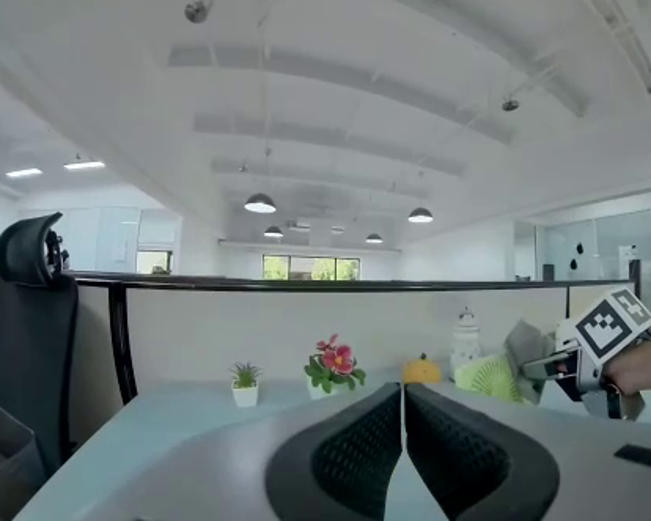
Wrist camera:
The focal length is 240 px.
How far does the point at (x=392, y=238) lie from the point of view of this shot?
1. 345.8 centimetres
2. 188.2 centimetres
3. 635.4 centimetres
3.
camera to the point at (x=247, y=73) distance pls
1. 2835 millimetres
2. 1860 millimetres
1.
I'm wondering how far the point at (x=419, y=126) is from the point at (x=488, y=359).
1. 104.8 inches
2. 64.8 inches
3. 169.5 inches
3.
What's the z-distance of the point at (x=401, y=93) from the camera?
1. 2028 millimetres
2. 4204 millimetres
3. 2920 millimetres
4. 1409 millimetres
3.
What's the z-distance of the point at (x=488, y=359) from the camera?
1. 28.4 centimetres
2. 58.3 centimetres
1.
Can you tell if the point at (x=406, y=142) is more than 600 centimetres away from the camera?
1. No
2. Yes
1.
